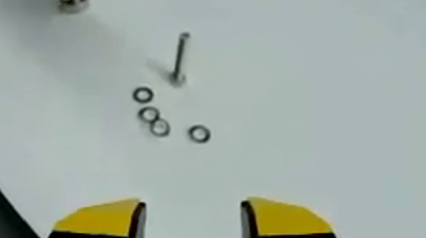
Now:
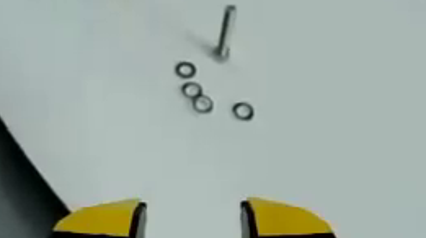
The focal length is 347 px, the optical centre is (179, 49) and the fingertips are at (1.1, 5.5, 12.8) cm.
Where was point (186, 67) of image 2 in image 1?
[143, 92]
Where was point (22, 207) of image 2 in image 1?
out of view
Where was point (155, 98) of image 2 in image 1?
[113, 123]
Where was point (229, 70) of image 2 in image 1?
[185, 95]
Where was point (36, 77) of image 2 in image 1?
out of view
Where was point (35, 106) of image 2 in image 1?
out of view
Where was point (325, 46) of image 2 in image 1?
[282, 68]
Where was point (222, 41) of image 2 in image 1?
[178, 67]
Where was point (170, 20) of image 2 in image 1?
[128, 45]
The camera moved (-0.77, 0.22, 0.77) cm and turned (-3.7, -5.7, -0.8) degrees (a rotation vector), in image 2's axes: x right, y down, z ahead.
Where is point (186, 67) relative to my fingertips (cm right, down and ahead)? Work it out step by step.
Match in image 1: (143, 92)
Lens distortion: small
Corrected for the turn = (143, 92) rotated by (3.7, 5.7, 0.8) degrees = (177, 69)
Shift in x = 177 - 186 = -9 px, too small to triangulate
Estimated depth ≈ 31.2 cm
Right of the camera = (x - centre x) × depth / focal length = (186 - 179) × 31.2 / 347 = 0.6 cm
Down from the camera = (y - centre y) × depth / focal length = (67 - 49) × 31.2 / 347 = 1.6 cm
Offset = (right, down, depth) - fingertips = (0.6, 1.6, 31.2) - (1.1, 5.5, 12.8) = (-0.5, -3.9, 18.4) cm
If I closed now, would that point be between the fingertips? no
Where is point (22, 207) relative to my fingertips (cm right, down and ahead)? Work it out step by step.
Match in image 1: out of view, so can't triangulate
Estimated depth ≈ 21.5 cm
Right of the camera ≈ -11.5 cm
Down from the camera ≈ 11.6 cm
Offset = (right, down, depth) - fingertips = (-11.5, 11.6, 21.5) - (1.1, 5.5, 12.8) = (-12.6, 6.1, 8.7) cm
If I closed now, would that point be between the fingertips? no
